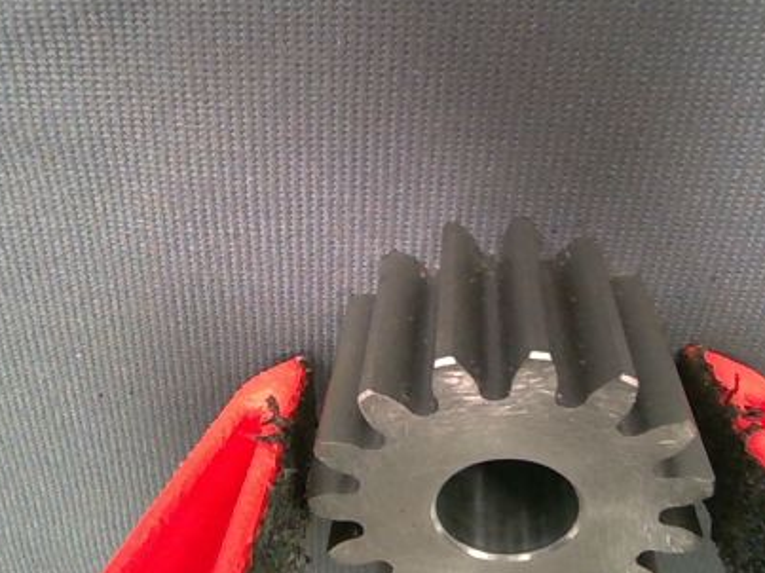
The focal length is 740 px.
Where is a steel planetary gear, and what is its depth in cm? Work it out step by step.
Pixel: (509, 450)
Edges: (328, 384), (712, 476)
Size in pixels = sqrt((712 - 328)**2 + (476 - 384)**2) = 395 px
True size ~ 4.0 cm
Depth = focal length * true size / size in pixels = 740 * 4.0 / 395 = 7.5 cm
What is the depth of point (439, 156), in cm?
8.2
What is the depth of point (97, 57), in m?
0.076
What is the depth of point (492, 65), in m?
0.076
